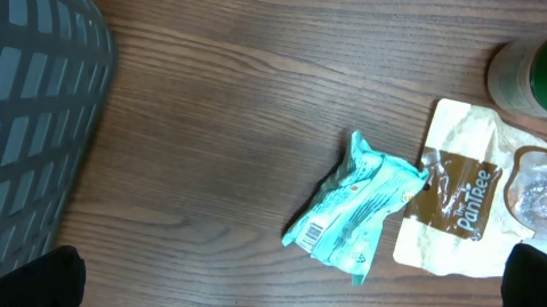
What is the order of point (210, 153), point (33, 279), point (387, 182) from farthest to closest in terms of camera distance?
point (210, 153) → point (387, 182) → point (33, 279)

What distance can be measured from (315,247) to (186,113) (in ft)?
0.539

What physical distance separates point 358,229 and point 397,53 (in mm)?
158

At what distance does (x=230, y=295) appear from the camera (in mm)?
360

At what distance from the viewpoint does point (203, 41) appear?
12.61 inches

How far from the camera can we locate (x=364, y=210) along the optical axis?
31.6 cm

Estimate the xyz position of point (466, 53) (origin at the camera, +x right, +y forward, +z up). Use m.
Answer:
(0.171, 0.319, 0.089)

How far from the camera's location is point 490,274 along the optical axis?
0.346 meters

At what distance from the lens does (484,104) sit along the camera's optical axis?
32.6cm

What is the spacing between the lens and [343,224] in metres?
0.322

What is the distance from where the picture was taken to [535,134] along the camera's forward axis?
330mm

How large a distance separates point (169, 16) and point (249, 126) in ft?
0.385

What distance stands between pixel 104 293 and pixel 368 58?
32.9 cm

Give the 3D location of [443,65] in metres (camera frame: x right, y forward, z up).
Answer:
(0.151, 0.321, 0.078)

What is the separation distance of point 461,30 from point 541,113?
0.315 feet

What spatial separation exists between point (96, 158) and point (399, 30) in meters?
0.293

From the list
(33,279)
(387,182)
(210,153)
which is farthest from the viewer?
(210,153)

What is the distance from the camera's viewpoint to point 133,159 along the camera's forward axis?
338 mm

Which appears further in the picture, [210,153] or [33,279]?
[210,153]

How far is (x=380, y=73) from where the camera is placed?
323 millimetres

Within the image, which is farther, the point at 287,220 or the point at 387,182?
the point at 287,220

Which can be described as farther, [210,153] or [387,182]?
[210,153]

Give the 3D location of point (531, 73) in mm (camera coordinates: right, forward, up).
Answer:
(189, 262, 58)
